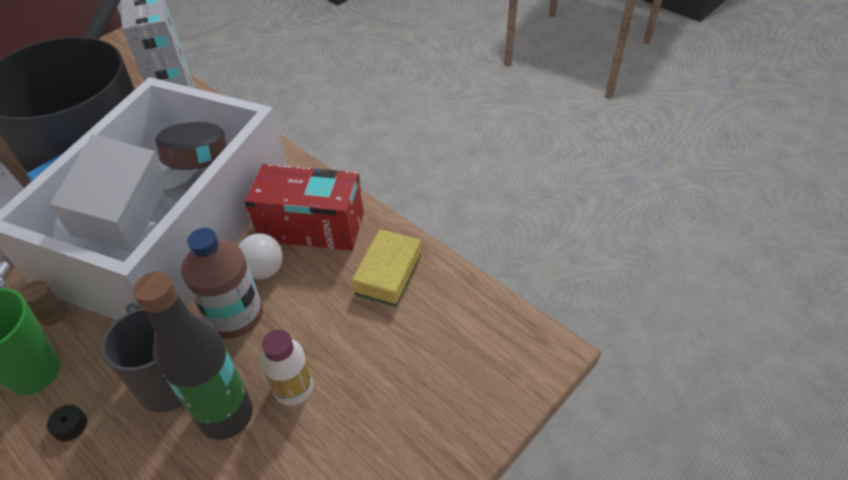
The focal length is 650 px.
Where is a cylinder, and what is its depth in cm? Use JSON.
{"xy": [43, 302], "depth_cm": 75.3}
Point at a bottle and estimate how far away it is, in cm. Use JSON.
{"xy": [221, 284], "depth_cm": 69.0}
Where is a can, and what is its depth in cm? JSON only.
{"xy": [190, 145], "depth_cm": 79.2}
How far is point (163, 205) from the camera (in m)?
0.905
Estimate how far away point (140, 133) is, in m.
0.900
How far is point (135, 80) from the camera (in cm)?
110.8
